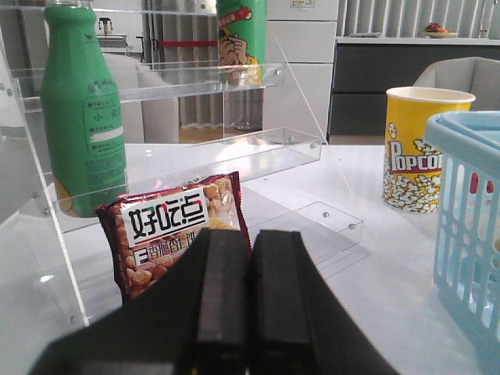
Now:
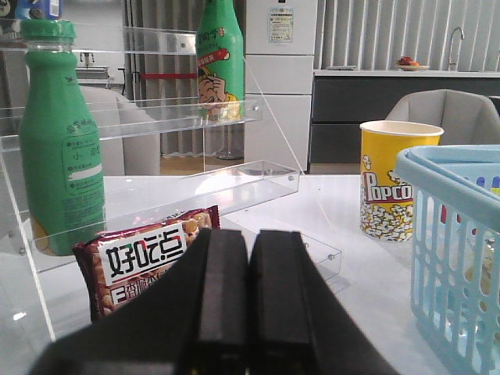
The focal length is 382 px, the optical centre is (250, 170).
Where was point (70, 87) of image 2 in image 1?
[90, 46]
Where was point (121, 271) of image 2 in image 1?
[143, 233]
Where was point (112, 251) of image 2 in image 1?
[135, 214]
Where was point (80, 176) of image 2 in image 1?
[102, 138]
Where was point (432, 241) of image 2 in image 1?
[460, 210]
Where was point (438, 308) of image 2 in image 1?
[463, 279]
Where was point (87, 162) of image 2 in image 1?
[108, 123]
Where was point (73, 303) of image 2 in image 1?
[97, 264]
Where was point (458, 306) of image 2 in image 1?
[486, 277]
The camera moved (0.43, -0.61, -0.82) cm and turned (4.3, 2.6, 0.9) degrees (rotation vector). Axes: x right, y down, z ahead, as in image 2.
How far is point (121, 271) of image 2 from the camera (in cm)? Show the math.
In image 1: (143, 233)
Lens distortion: small
With the camera's turn undone = (143, 233) rotated by (-4.3, -2.6, -0.9) degrees = (123, 266)
Disparity in y = 266 - 271 = -5 px, too small to triangulate
Estimated depth ≈ 33.0 cm
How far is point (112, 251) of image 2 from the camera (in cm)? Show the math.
In image 1: (135, 214)
Lens distortion: small
With the camera's turn undone = (135, 214) rotated by (-4.3, -2.6, -0.9) degrees = (115, 246)
Disparity in y = 246 - 251 = -5 px, too small to triangulate
Estimated depth ≈ 32.8 cm
